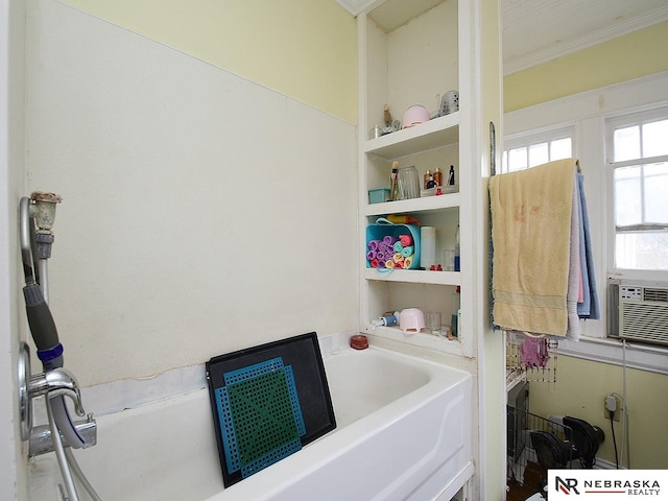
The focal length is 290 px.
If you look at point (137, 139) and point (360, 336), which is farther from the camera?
point (360, 336)

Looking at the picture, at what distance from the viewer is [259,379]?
1138mm

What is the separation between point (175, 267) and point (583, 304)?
1.45 metres

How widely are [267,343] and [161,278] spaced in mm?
484

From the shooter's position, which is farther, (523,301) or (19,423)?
(523,301)

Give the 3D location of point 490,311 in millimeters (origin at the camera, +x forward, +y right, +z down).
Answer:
(1243, 659, 258)

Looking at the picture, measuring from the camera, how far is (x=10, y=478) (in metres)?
0.40

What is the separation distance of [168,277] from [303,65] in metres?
1.12

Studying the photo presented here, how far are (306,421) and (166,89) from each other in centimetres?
134

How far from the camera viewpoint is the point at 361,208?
1608 millimetres

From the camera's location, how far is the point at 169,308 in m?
0.99

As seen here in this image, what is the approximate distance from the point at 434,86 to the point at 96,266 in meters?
1.67

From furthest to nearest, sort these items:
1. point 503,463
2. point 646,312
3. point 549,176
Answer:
point 646,312
point 503,463
point 549,176

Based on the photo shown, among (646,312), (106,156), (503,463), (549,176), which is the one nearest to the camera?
(106,156)

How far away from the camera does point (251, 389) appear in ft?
3.61

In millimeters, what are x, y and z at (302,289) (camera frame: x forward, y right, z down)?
(1372, -148, 182)

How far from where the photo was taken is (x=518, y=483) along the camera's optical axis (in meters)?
1.70

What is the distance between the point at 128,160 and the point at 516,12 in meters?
2.27

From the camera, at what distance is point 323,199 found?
146cm

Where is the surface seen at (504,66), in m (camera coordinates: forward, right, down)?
(2.31, 1.34, -1.45)

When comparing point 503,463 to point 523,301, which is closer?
point 523,301

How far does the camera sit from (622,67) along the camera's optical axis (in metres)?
1.86

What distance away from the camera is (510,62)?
7.42 ft
